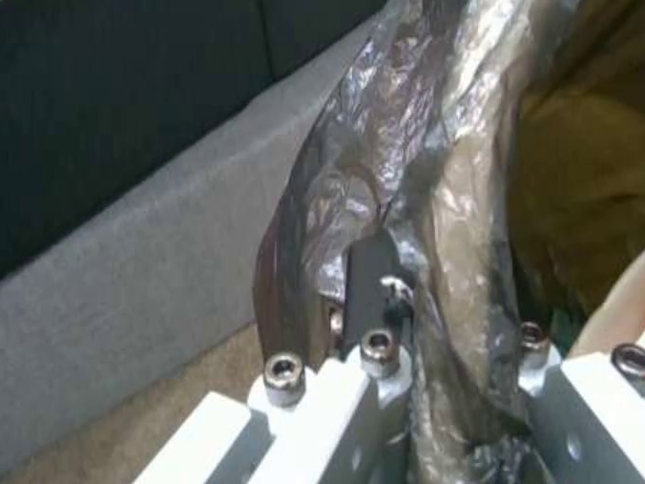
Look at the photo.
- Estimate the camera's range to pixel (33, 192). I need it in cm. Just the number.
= 33.6
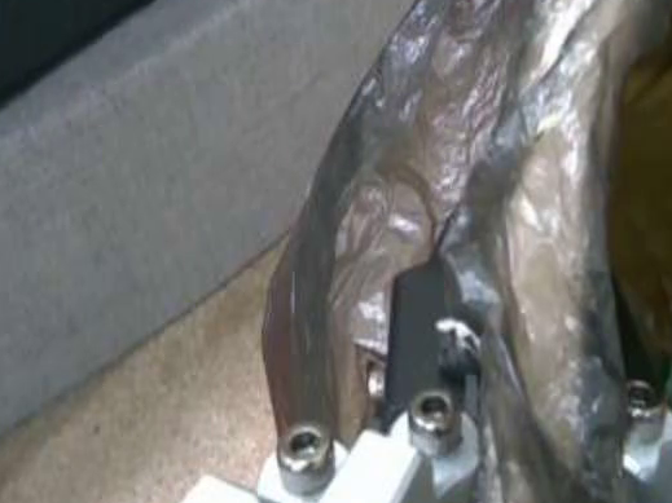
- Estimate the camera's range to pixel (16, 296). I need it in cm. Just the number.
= 43.8
